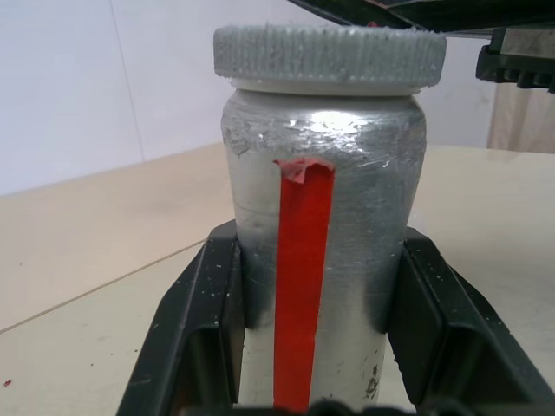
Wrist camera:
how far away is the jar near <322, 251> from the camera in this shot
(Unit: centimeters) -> The jar near <322, 251> sits about 6.4 cm away.
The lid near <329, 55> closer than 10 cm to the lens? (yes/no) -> Yes.
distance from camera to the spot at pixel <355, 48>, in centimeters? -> Its depth is about 5.6 cm.
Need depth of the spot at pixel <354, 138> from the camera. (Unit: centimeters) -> The depth is 6.0 cm.
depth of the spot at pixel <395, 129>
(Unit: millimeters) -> That's 62 mm.
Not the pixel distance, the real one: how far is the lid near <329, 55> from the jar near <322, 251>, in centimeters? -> Somewhere around 3.4 cm.
